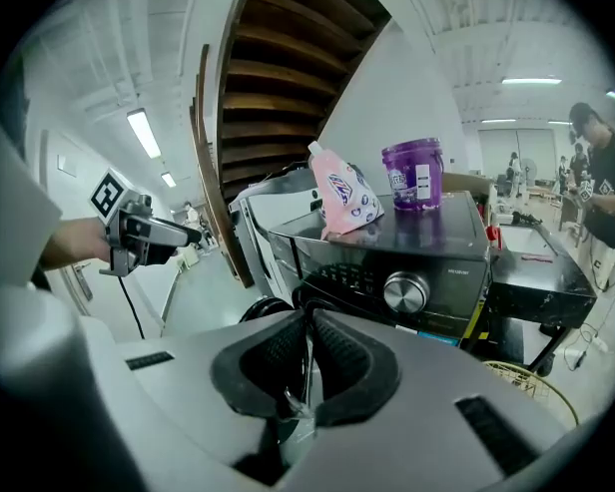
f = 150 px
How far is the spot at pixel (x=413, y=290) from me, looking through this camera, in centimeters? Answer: The depth is 16.6 centimeters.
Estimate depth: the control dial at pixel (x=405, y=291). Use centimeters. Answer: 17.4 centimeters from the camera.
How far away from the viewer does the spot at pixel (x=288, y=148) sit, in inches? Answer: Its depth is about 64.6 inches.
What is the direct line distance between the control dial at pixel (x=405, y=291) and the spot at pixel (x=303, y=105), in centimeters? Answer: Around 181.1 centimeters, point to point.
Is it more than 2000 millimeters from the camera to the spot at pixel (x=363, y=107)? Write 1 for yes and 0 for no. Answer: 0
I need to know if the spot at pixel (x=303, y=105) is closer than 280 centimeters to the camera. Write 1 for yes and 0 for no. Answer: 1
